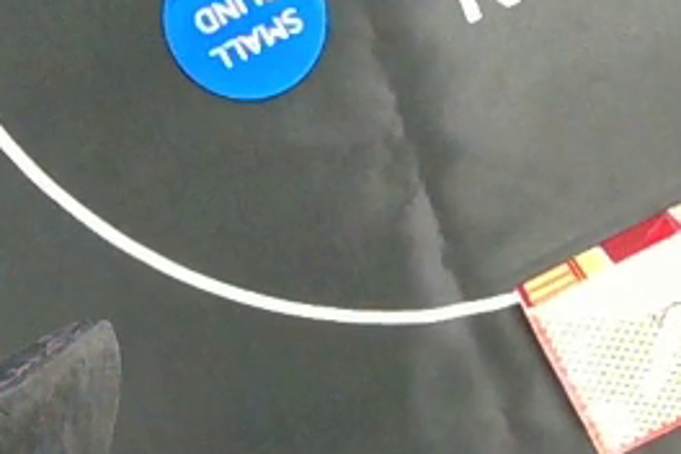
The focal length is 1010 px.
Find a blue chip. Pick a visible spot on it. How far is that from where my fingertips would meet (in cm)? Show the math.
Where the fingertips would meet: at (411, 351), depth ≈ 14.9 cm
Blue chip: at (246, 11), depth ≈ 30.8 cm
Ahead = object depth − fingertip depth = 30.8 − 14.9 = 15.9 cm
Right of the fingertips ≈ -5.2 cm
Down from the fingertips ≈ -8.4 cm
Distance = √(ahead² + right² + down²) = √(15.9² + (-5.2)² + (-8.4)²) = 18.7 cm
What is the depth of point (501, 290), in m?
0.347
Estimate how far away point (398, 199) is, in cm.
33.4
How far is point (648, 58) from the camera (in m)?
0.326
